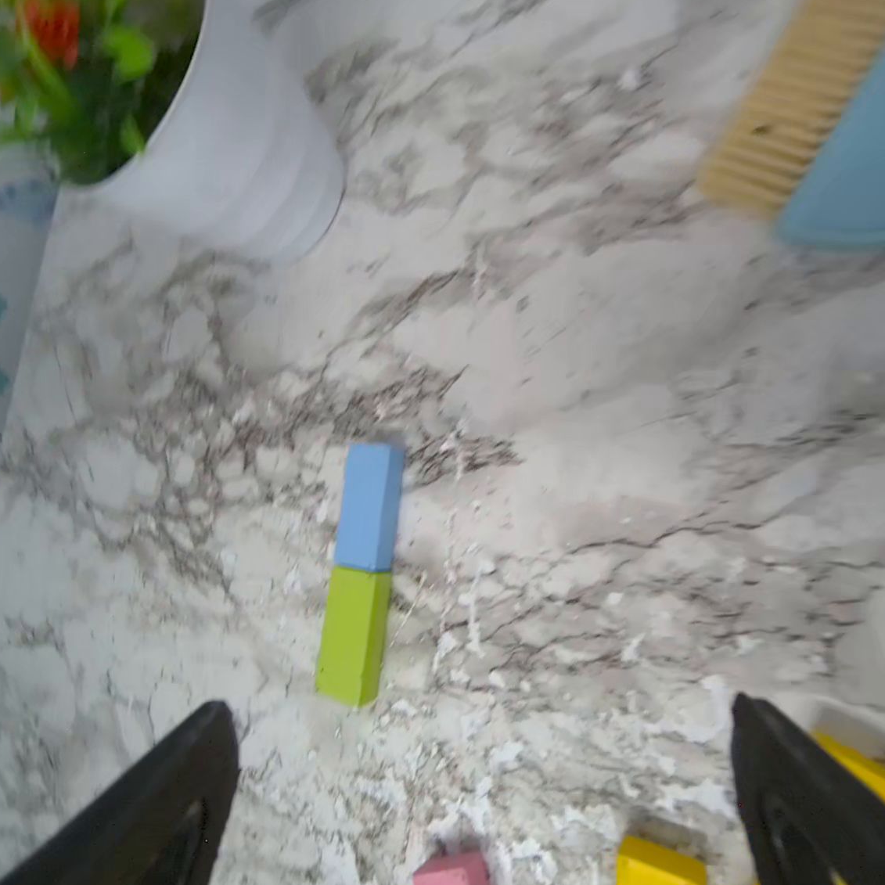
<question>Width across the blue block at (374, 463), please.</question>
<answer>Looks like 3.1 cm.</answer>
<question>Width of the green block at (353, 636) greater than 7.9 cm? (Y/N)</question>
<answer>N.</answer>
